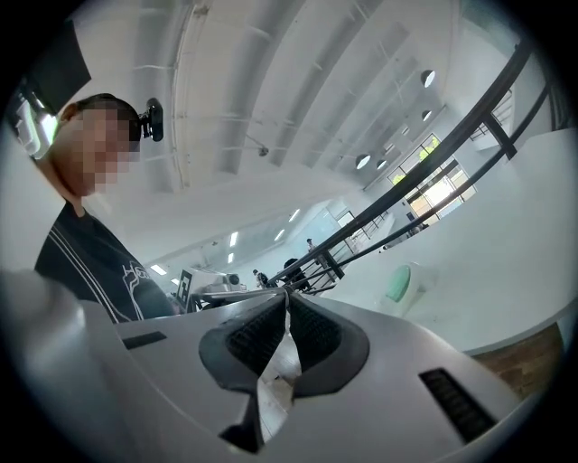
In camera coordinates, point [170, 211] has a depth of 238.5 cm.
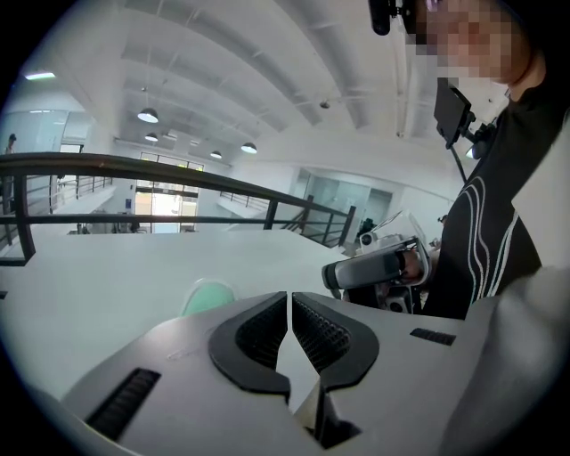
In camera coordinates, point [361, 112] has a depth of 281.2 cm.
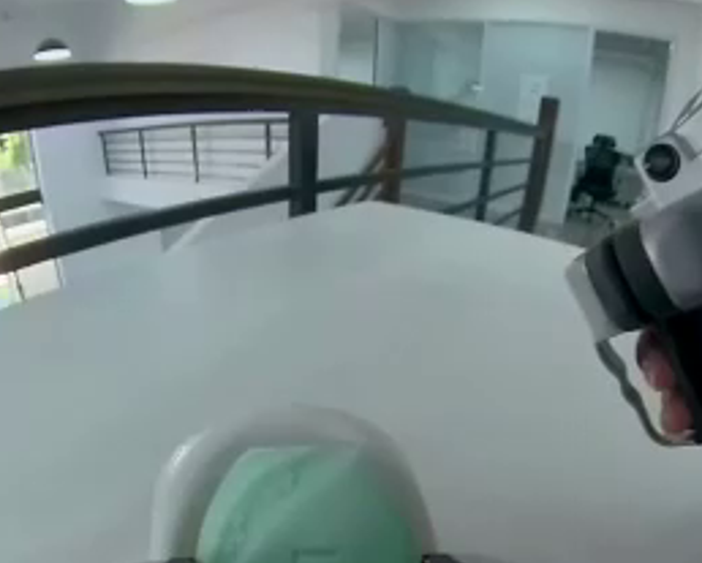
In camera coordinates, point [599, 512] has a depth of 19.6 cm.
